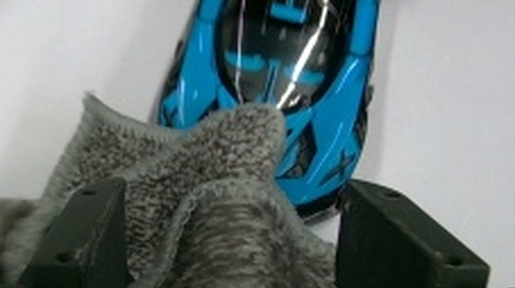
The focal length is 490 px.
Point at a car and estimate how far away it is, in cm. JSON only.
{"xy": [275, 48], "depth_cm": 17.4}
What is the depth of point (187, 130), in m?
0.164
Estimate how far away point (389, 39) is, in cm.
19.9
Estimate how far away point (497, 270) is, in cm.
16.5
